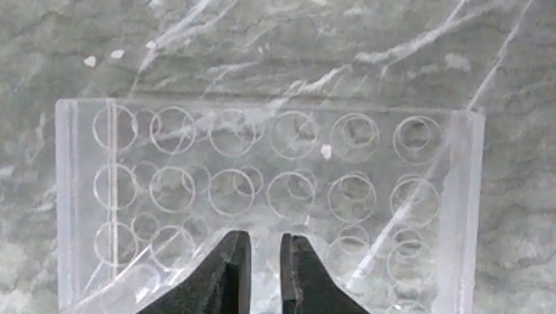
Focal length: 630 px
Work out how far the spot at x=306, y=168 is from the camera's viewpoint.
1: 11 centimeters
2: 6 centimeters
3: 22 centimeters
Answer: 3: 22 centimeters
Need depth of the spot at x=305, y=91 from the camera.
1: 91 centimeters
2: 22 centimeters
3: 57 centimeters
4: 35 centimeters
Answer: 2: 22 centimeters
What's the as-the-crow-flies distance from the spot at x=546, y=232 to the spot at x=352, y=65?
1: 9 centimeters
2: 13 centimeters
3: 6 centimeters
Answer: 1: 9 centimeters
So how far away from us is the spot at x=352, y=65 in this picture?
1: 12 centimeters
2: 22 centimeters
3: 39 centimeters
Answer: 2: 22 centimeters
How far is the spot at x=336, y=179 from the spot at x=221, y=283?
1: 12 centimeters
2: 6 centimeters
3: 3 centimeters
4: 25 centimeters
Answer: 1: 12 centimeters
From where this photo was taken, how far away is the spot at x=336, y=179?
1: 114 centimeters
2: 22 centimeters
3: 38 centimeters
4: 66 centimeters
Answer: 2: 22 centimeters
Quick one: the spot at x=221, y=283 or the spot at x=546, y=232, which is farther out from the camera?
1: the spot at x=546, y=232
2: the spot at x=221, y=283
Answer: 1: the spot at x=546, y=232
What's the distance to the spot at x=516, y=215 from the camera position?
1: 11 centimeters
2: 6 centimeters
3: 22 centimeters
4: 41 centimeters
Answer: 3: 22 centimeters
